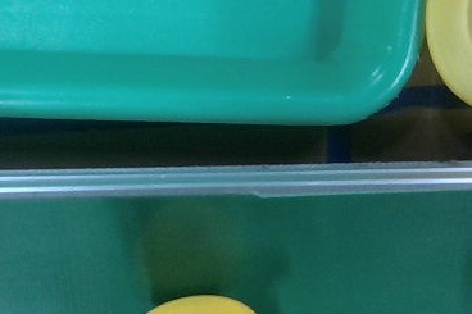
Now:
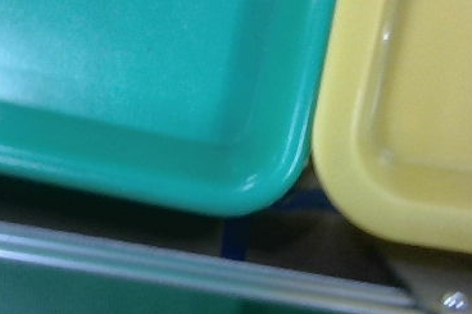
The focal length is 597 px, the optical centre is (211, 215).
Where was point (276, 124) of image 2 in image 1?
[381, 25]
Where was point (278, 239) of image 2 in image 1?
[381, 143]
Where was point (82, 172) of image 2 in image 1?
[199, 108]
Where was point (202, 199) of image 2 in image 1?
[321, 112]
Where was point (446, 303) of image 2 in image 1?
out of view
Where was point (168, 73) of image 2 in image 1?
out of view
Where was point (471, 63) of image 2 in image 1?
out of view
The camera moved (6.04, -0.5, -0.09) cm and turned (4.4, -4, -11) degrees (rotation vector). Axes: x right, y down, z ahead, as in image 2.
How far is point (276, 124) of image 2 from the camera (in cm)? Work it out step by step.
Same point in image 1: (381, 25)
Lens distortion: small
Corrected for the turn = (381, 25) rotated by (-4.4, 4, 11) degrees = (452, 110)
Shift in x = 452 - 276 = 176 px
Pixels from centre = 452 - 211 = 241 px
Depth = (focal length · move right - pixels from centre · move ahead) / shift = (597 · 6.04 - 241 · (-0.09)) / 176 = (3605.88 - (-21.69)) / 176 = 3627.57 / 176 = 20.6 cm
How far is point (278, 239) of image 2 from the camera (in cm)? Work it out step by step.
Same point in image 1: (381, 143)
Lens distortion: small
Corrected for the turn = (381, 143) rotated by (-4.4, 4, 11) degrees = (433, 226)
Shift in x = 433 - 278 = 155 px
Pixels from centre = 433 - 211 = 222 px
Depth = (focal length · move right - pixels from centre · move ahead) / shift = (597 · 6.04 - 222 · (-0.09)) / 155 = (3605.88 - (-19.98)) / 155 = 3625.86 / 155 = 23.4 cm
